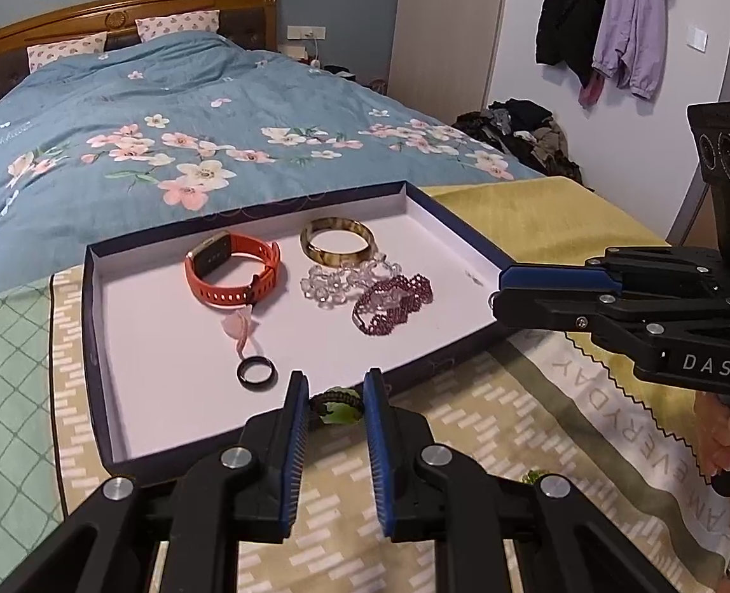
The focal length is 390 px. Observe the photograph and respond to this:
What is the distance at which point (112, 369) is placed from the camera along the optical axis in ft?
0.653

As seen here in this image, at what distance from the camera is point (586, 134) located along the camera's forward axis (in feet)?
4.705

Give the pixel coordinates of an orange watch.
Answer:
(233, 276)

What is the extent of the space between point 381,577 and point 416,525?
0.357 ft

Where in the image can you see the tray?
[100,331]

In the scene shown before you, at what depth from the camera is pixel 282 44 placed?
6.446 feet

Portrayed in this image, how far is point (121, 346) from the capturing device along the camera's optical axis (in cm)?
21.3

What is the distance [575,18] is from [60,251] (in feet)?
5.893

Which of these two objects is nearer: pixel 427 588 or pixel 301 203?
pixel 427 588

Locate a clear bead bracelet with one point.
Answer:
(343, 279)

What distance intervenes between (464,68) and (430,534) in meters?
2.311

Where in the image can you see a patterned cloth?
(11, 381)

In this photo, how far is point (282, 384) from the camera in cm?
21.6

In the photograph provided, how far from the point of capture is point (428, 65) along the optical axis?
6.899 ft

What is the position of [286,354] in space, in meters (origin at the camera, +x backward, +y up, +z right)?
(-0.233, -0.035, -0.047)

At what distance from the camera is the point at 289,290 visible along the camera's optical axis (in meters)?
0.275

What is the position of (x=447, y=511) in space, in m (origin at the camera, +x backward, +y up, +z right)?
(-0.066, -0.041, 0.016)

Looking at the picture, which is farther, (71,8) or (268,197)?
(71,8)

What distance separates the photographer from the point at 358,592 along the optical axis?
0.445 ft

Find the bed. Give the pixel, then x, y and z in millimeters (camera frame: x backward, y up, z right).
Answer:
[138,140], at (-606, 293, -423)

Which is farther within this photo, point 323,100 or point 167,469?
point 323,100

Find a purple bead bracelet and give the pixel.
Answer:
[391,304]

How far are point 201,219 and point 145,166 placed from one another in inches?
12.94
